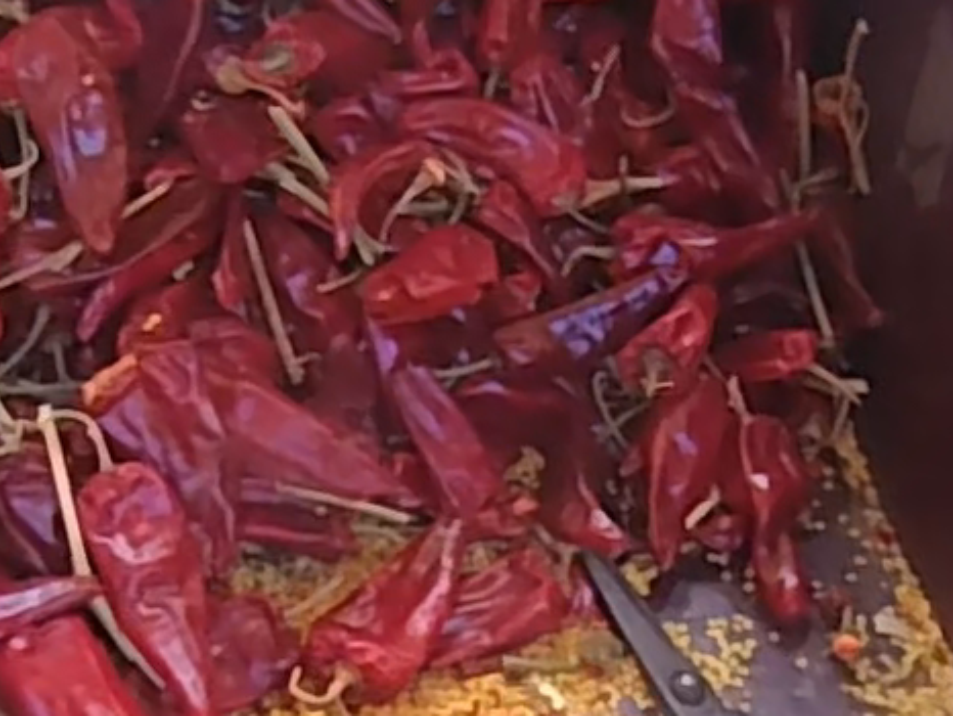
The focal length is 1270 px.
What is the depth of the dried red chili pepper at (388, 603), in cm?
44.3
